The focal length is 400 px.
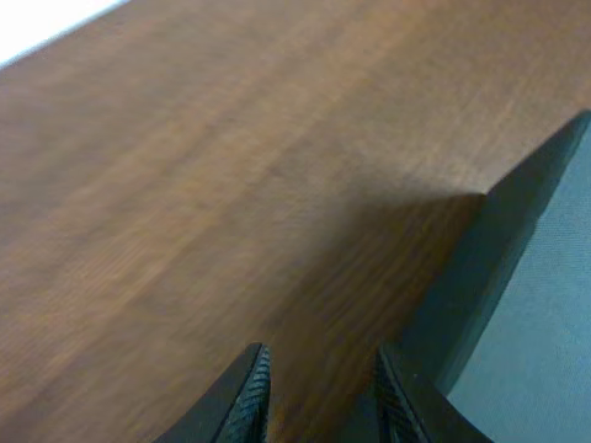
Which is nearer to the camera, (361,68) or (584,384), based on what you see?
(584,384)

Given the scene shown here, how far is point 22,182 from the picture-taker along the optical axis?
0.206 meters

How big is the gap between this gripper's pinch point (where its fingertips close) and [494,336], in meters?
0.060

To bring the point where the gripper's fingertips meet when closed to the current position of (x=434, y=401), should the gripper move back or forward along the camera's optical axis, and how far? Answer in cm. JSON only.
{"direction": "back", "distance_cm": 3.2}

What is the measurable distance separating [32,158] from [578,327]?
252 millimetres

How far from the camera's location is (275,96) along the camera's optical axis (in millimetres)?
252

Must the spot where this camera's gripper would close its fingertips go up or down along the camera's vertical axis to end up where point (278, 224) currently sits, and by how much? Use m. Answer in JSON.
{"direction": "up", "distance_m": 0.032}

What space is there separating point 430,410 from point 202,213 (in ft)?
0.562

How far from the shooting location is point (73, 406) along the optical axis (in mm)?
170

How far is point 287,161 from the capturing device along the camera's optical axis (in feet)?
0.768

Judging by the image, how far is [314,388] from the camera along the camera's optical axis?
7.34 inches

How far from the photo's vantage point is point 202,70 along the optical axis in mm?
251

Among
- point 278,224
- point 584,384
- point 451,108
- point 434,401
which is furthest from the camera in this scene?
point 451,108

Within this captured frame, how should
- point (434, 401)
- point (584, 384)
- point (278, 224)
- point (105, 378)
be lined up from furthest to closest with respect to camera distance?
point (278, 224) > point (105, 378) > point (584, 384) > point (434, 401)

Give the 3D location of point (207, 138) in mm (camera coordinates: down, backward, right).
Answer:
(-47, -232, -50)

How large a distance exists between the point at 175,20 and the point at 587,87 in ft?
1.051

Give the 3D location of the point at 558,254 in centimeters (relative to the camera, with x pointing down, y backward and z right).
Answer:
(1.1, -13.3, 9.2)

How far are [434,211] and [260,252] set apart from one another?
107 millimetres

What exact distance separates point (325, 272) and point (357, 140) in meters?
0.089

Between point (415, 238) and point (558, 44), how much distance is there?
0.244 meters

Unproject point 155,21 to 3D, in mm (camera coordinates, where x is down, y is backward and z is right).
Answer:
(-128, -261, -89)

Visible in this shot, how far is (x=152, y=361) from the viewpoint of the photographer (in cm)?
18.1

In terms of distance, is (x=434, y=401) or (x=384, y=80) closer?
(x=434, y=401)

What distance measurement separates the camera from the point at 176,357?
0.601 feet

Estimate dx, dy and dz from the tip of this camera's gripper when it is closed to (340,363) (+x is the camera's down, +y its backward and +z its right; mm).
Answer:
(35, -97, 16)

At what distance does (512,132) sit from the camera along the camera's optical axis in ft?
0.896

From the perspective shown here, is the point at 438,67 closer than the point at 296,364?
No
